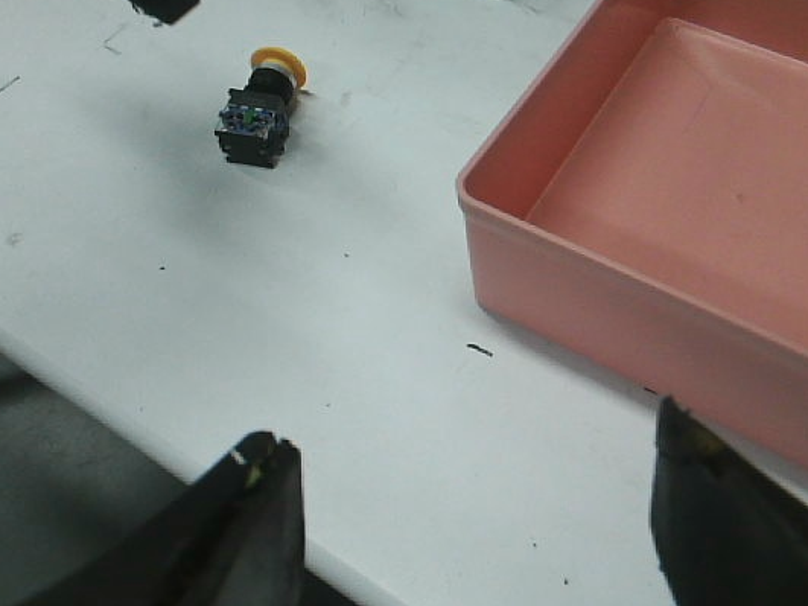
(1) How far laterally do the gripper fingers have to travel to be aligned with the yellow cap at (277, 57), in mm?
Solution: left 126 mm
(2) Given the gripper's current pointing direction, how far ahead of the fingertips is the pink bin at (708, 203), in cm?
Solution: about 36.0 cm
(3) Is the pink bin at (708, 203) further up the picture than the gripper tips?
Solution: yes
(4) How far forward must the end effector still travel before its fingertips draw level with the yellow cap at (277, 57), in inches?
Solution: about 16.6 in
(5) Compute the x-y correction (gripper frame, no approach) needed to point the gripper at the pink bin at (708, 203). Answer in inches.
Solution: right 5.9 in, then down 2.0 in
